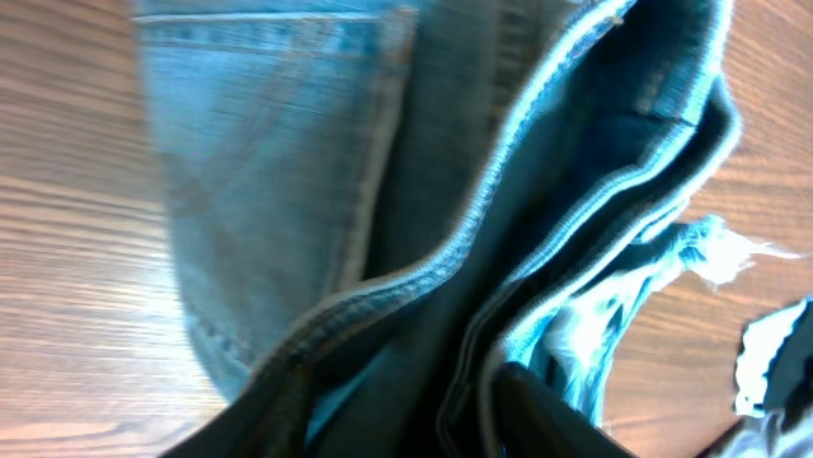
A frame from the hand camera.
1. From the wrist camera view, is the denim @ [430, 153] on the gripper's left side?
No
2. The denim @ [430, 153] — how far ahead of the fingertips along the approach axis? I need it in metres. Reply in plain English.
To be level with the denim @ [430, 153], the gripper must still advance 0.146 m.
